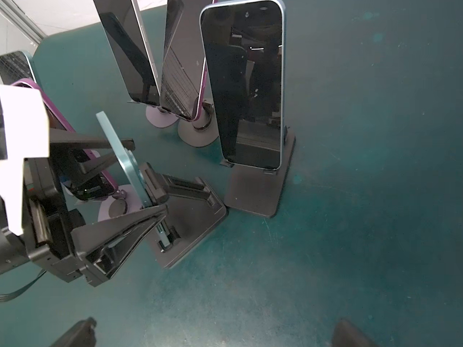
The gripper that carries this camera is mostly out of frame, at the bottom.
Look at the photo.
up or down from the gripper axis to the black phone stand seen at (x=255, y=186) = Down.
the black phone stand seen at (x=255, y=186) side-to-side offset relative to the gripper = 5.8 cm right.
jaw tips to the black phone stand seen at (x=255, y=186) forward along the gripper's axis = 22.3 cm.
